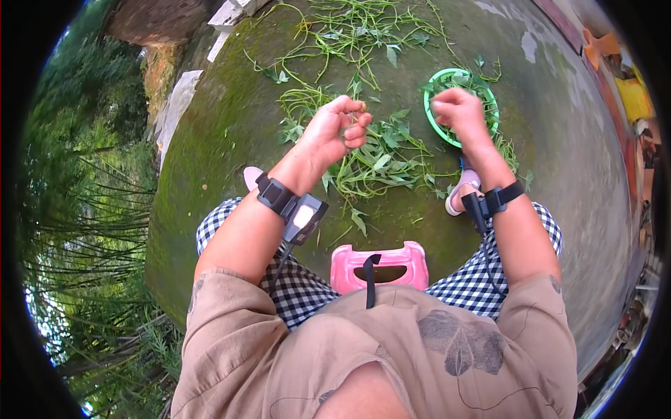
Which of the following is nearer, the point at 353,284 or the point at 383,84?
the point at 353,284

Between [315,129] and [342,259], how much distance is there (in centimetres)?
53.6

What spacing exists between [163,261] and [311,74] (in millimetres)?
1470

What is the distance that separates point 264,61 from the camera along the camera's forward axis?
71.1cm

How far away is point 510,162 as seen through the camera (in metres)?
0.63

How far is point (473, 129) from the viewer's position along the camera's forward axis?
0.870 feet

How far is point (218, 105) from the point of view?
2.476 feet

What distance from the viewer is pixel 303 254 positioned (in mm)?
851

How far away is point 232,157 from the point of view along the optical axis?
80.6cm

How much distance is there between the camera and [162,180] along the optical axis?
0.91m

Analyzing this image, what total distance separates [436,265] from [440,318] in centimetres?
61.7

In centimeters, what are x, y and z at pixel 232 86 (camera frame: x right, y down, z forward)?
(-48.7, -54.8, 73.7)

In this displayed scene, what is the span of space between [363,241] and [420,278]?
27.6cm

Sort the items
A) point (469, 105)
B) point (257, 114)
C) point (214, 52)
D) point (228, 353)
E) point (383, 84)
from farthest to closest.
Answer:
point (214, 52), point (257, 114), point (383, 84), point (469, 105), point (228, 353)

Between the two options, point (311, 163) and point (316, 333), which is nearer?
point (316, 333)

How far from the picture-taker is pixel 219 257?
9.54 inches

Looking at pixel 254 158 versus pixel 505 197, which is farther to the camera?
pixel 254 158

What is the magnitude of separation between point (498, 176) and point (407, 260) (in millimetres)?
456

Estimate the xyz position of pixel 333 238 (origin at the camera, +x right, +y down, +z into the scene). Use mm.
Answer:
(-38, 104, 819)

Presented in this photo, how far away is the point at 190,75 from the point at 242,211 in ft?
6.36

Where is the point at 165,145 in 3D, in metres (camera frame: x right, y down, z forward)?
(-1.741, -0.648, 1.496)

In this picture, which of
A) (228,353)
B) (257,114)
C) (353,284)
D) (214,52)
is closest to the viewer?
(228,353)

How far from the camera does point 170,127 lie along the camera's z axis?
1.45 metres
